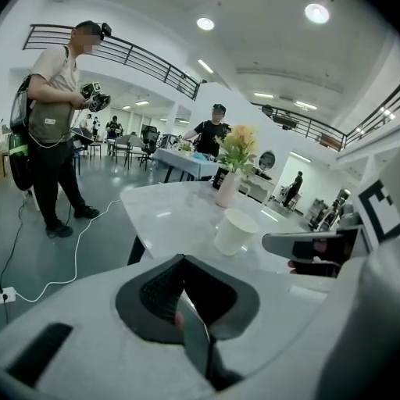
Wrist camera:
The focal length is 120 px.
Taking depth into account, what's the distance between pixel (249, 133) and the cup @ (235, 230) (m)? Answer: 0.350 meters
Taking depth into account, what's the distance between pixel (193, 123) and pixel (195, 174) (m)? Answer: 4.143 meters
Taking depth into account, what's the distance between pixel (275, 206) and pixel (134, 219) (m)? Answer: 4.746 meters
Taking depth into account, what's the distance between pixel (95, 253) and pixel (257, 175) (m)? Answer: 3.491 meters
Depth of the cup @ (235, 230) from the viewer (m)? Answer: 0.198 meters
